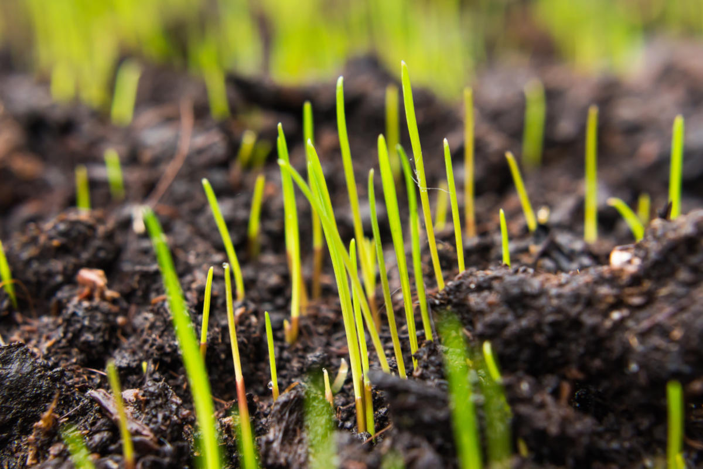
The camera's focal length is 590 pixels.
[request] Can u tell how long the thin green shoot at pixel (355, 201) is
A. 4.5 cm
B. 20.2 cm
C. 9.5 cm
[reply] A
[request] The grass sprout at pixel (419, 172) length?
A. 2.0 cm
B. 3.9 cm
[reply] B
